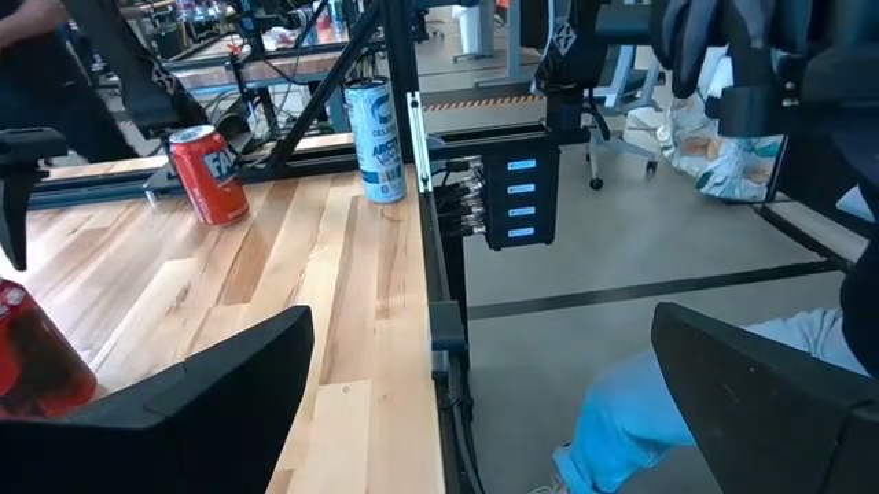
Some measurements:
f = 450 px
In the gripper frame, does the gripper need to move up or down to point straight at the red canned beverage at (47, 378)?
Go down.
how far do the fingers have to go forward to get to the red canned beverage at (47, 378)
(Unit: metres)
It's 0.19 m.
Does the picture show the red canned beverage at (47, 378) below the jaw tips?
Yes.
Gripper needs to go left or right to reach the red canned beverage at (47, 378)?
I'm going with left.
